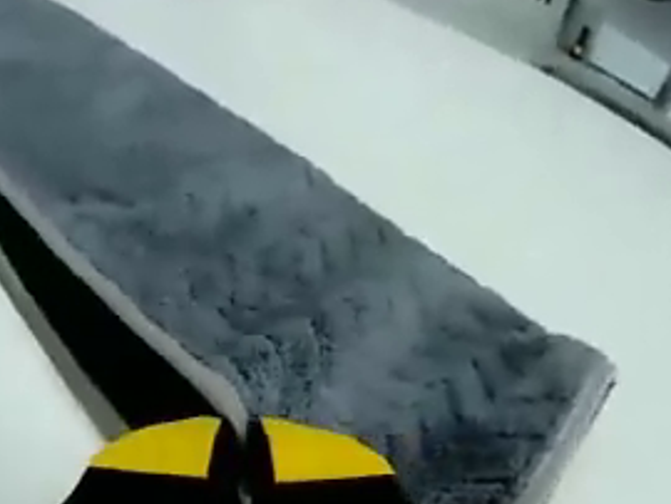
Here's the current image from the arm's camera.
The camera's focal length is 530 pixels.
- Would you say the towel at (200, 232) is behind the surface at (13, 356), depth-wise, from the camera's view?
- yep
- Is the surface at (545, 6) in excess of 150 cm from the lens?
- yep
